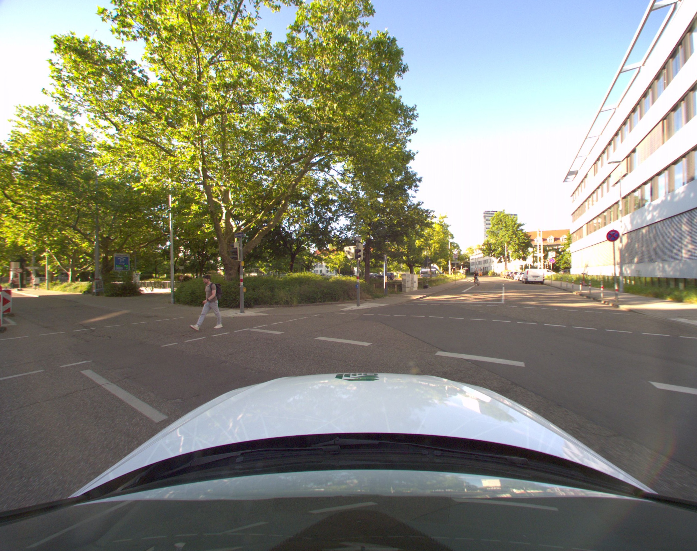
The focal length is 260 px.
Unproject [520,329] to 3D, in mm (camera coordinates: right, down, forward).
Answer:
(4431, 1460, 6931)

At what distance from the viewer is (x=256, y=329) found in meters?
7.89

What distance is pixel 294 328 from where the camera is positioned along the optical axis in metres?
7.78

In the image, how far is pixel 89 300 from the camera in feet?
62.0

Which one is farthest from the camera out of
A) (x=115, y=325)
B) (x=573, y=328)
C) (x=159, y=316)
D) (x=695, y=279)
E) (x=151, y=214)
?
(x=151, y=214)

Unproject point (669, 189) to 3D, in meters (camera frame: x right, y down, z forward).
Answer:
(23.01, -6.06, 18.98)

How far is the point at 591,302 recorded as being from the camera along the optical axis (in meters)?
13.2

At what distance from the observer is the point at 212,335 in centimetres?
702

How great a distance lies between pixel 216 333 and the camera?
24.5 ft

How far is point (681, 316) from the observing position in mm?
8964

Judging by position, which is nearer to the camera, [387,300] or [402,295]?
[387,300]

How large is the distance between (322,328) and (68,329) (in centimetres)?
836

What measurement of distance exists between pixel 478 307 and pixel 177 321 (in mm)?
12254

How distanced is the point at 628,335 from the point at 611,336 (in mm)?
698

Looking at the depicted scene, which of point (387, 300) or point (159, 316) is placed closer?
point (159, 316)

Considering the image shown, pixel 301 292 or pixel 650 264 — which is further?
pixel 650 264

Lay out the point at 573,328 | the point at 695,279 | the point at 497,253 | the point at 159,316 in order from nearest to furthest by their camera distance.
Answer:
the point at 573,328
the point at 159,316
the point at 695,279
the point at 497,253

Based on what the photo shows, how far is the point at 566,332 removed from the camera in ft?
21.2

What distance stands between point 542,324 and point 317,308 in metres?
8.75

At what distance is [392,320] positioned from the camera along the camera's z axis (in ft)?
28.9

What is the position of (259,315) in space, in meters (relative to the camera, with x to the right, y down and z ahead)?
(-3.93, 1.73, 10.88)

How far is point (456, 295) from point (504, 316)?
8910 mm

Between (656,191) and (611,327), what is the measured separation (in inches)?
906
